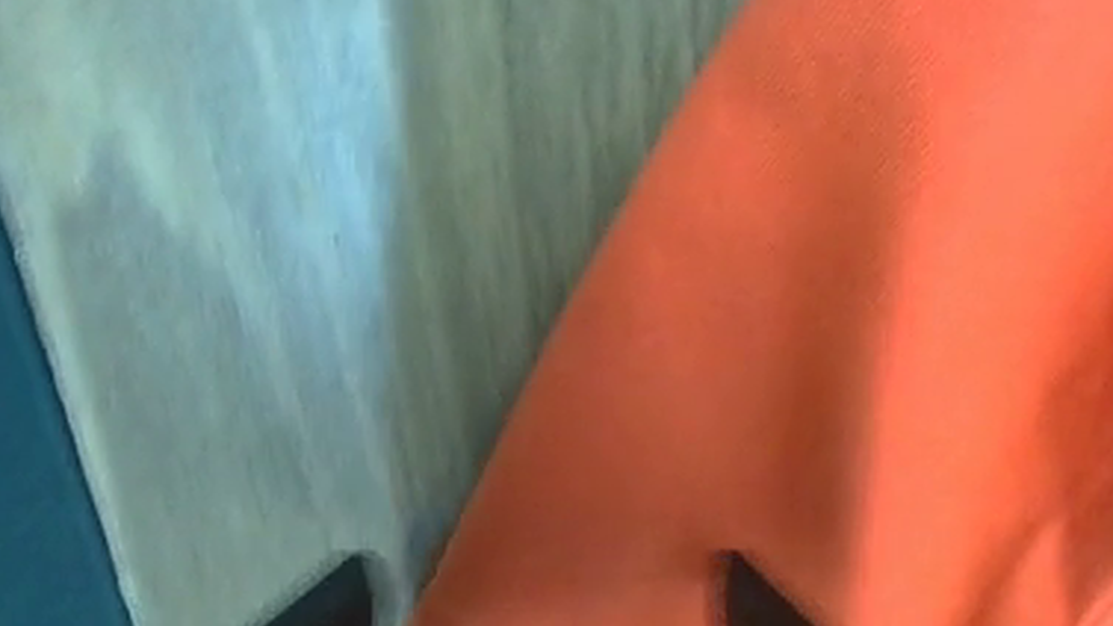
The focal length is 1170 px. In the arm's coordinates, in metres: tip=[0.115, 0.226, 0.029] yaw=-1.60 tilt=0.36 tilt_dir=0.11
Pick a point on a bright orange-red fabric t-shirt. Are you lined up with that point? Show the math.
Bright orange-red fabric t-shirt: pixel (1055, 284)
Going straight down, the gripper lands at: (549, 534)
Gap right in the picture ≈ 0.060 m
Gap up in the picture ≈ 0.038 m
Picture right, in the arm's axes = (cos(yaw), sin(yaw)) = (cos(-1.60), sin(-1.60)) = (-0.029, -1.000)
Picture up, in the arm's axes = (-sin(yaw), cos(yaw)) = (1.000, -0.029)
Move = gap right × picture right + gap up × picture up = 0.060 × (-0.029, -1.000) + 0.038 × (1.000, -0.029) = (0.036, -0.061) m
Target = tip + move = (0.115, 0.226) + (0.036, -0.061) = (0.151, 0.165) m
Length of the move = √(0.036² + (-0.061)²) = 0.071 m
Lined up (within 0.02 m)? 0.071 ≥ 0.02, so no
